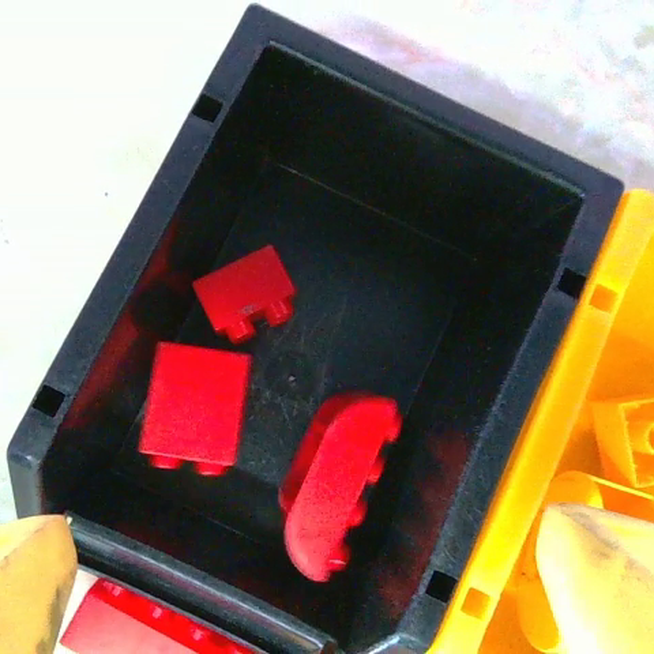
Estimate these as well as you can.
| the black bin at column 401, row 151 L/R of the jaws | right |
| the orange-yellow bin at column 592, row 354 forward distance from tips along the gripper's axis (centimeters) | 5.9 |
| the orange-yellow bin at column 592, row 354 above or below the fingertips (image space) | above |
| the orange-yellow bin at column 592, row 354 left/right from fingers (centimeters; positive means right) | 8.0 |
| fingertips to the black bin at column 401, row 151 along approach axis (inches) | 4.4 |
